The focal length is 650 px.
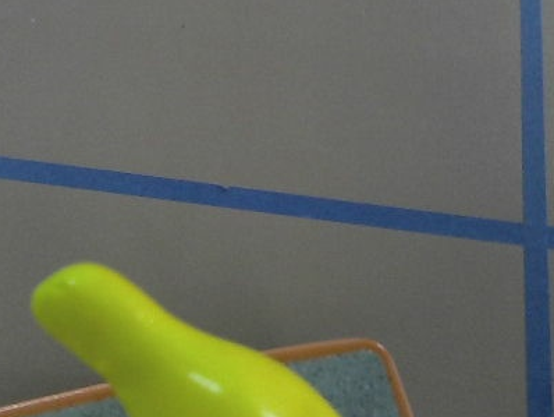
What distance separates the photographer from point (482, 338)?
265mm

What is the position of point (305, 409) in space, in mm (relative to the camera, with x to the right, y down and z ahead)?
(6, 41, 132)

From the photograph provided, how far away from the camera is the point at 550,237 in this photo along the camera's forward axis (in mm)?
280

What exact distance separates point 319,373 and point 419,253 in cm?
9.8

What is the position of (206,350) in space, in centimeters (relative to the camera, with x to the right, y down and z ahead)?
(-1.5, 3.1, 14.2)

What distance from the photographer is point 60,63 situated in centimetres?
29.5

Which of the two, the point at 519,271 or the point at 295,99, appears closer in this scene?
the point at 519,271

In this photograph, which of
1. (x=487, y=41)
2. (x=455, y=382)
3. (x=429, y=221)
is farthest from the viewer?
(x=487, y=41)

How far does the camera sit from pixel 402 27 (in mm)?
310

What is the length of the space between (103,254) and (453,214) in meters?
0.149

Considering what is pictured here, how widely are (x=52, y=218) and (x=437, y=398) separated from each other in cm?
17.3

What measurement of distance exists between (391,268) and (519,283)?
5.3 cm

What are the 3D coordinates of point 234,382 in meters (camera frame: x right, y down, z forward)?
(-0.009, 0.036, 0.134)

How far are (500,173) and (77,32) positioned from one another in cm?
20.4

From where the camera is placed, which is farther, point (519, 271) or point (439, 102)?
point (439, 102)

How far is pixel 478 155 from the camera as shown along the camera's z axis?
0.290 m

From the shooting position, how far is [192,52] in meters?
0.300

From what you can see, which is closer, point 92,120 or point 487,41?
point 92,120

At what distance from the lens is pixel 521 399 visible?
258mm

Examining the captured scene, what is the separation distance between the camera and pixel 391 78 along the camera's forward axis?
0.987ft

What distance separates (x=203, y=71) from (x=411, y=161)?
0.337 ft

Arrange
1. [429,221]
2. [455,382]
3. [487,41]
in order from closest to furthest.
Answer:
[455,382] → [429,221] → [487,41]

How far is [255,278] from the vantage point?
267 mm
